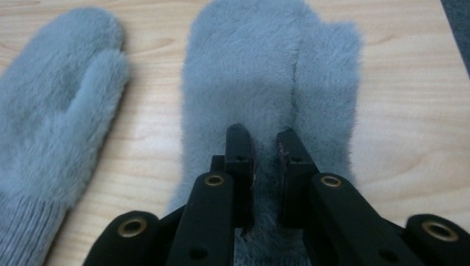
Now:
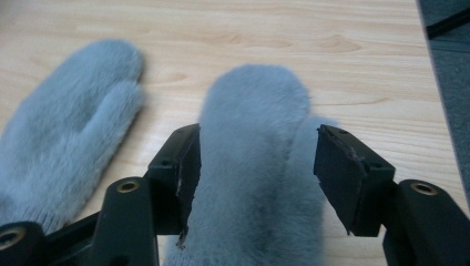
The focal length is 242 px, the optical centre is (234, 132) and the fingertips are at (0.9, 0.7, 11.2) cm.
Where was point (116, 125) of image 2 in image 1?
[105, 99]
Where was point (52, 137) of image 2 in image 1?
[35, 120]
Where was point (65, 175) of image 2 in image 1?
[58, 158]
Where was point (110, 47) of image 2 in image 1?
[83, 15]
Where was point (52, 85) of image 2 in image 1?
[24, 64]
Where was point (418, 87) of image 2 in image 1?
[425, 20]
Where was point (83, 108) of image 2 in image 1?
[64, 84]
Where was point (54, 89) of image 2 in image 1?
[27, 67]
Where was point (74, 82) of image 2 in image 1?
[49, 58]
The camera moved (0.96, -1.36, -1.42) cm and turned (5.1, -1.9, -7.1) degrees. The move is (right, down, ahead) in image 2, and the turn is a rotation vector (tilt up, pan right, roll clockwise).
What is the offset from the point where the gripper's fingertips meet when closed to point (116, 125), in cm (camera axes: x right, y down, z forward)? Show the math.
Match in image 1: (105, 99)
Lens distortion: small
Without the rotation = (105, 99) rotated by (-5.1, 1.9, 7.1) degrees = (120, 106)
Disparity in y = 106 - 125 = -19 px
Pixels from centre = 106 - 132 = -26 px
Depth = (focal length · move down - pixels from centre · move ahead) / disparity = (242 · (-1.36) - (-26) · (-1.42)) / (-19) = (-329.12 - 36.92) / (-19) = -366.04 / (-19) = 19.3 cm
Right of the camera = (x - centre x) · depth / focal length = (116 - 234) · 19.3 / 242 = -9.4 cm
Down from the camera = (y - centre y) · depth / focal length = (125 - 132) · 19.3 / 242 = -0.6 cm
Offset = (right, down, depth) - fingertips = (-9.4, -0.6, 19.3) - (0.9, 0.7, 11.2) = (-10.3, -1.3, 8.1) cm
Would closing now pinch that exact spot? no
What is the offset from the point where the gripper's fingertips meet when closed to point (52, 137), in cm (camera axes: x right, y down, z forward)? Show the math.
Match in image 1: (35, 120)
Lens distortion: small
Without the rotation = (35, 120) rotated by (-5.1, 1.9, 7.1) degrees = (51, 118)
Disparity in y = 118 - 137 = -19 px
Pixels from centre = 118 - 132 = -14 px
Depth = (focal length · move down - pixels from centre · move ahead) / disparity = (242 · (-1.36) - (-14) · (-1.42)) / (-19) = (-329.12 - 19.88) / (-19) = -349 / (-19) = 18.4 cm
Right of the camera ≈ -14.0 cm
Down from the camera ≈ 0.4 cm
Offset = (right, down, depth) - fingertips = (-14.0, 0.4, 18.4) - (0.9, 0.7, 11.2) = (-14.9, -0.3, 7.2) cm
Would closing now pinch that exact spot? no
